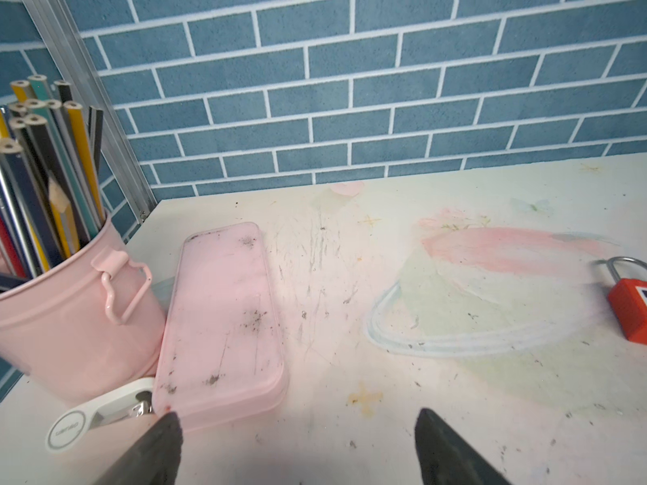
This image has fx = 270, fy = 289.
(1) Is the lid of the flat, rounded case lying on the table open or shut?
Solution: The lid of the case is shut.
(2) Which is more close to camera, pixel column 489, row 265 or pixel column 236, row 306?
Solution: Pixel column 236, row 306.
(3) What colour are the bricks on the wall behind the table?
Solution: The bricks are blue.
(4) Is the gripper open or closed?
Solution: The gripper is open, with a wide gap between its two fingers.
